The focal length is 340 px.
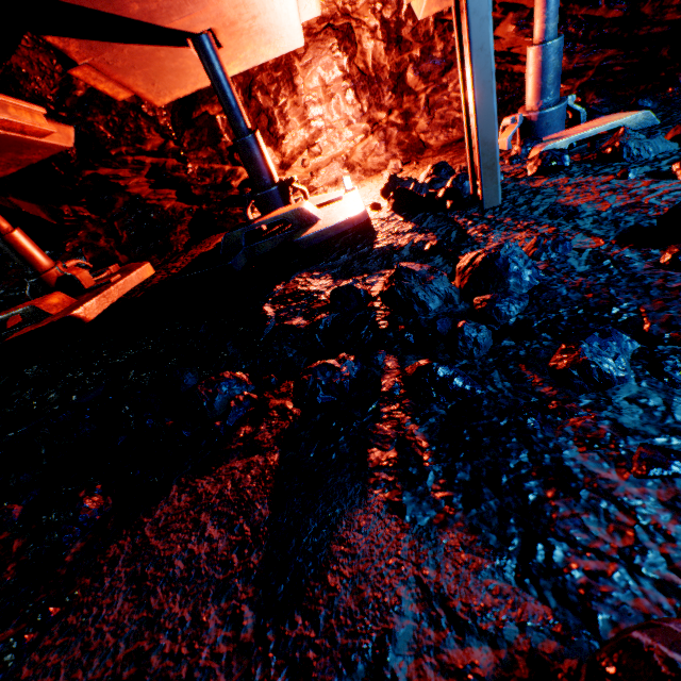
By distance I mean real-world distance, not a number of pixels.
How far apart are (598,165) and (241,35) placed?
9.42 feet

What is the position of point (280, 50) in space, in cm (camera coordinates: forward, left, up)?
(322, 57, 274)

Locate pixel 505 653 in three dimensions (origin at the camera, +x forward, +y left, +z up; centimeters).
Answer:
(57, -28, -52)

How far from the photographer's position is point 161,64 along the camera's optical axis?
9.08ft

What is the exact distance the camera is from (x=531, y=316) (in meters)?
1.25

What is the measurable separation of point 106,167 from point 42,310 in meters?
3.01

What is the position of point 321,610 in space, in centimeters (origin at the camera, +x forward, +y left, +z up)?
(71, 4, -56)

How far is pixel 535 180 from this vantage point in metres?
2.27

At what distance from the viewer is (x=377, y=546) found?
780mm

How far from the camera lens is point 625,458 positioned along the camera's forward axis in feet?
2.53

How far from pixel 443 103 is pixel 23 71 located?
17.4 ft

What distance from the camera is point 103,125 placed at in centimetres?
461

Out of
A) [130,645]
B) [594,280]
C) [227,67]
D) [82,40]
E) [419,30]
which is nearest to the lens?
[130,645]

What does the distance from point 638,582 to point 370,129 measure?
5.50 meters

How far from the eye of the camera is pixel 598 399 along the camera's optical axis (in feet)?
3.01

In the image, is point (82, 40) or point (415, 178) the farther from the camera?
point (415, 178)

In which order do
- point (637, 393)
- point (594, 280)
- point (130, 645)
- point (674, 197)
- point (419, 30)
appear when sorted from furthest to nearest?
point (419, 30)
point (674, 197)
point (594, 280)
point (637, 393)
point (130, 645)

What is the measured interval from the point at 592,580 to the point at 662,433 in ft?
1.32

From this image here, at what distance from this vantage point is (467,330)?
1218 mm

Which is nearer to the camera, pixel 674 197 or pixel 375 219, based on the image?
pixel 674 197

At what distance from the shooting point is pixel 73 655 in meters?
0.79

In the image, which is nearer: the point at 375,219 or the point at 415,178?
the point at 375,219

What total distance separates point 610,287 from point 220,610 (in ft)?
5.05
